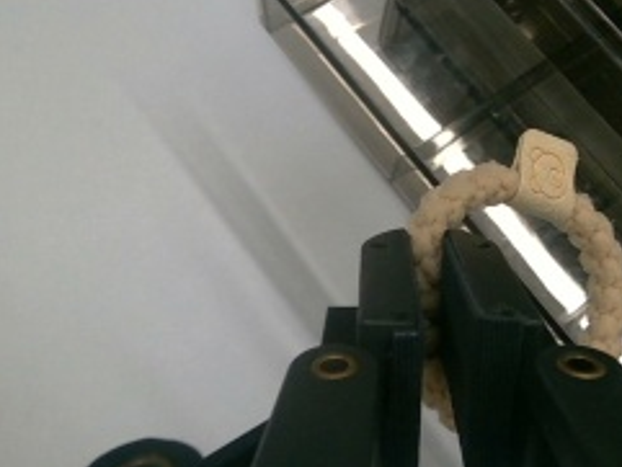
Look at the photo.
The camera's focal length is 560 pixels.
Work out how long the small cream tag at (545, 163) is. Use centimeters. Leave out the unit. 1.6
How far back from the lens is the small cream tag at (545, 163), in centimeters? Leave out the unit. 9.7
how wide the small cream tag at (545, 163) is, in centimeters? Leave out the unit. 1.0
